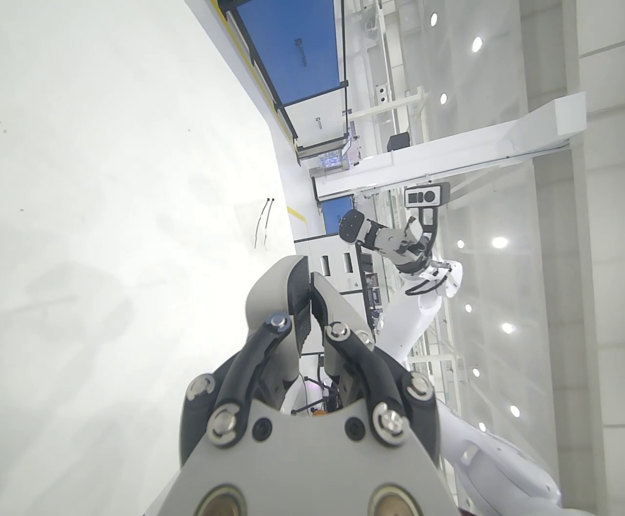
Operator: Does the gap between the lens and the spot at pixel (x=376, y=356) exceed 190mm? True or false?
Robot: false
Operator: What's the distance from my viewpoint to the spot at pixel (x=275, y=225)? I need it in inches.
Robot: Maybe 24in.
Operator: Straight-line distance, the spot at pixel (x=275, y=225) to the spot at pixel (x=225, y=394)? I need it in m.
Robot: About 0.57m apart.
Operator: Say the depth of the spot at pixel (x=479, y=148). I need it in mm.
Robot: About 2629mm from the camera.
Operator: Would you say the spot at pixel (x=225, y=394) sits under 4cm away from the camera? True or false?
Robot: false
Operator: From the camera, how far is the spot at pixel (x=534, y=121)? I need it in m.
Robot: The camera is 2.24m from the spot at pixel (x=534, y=121).
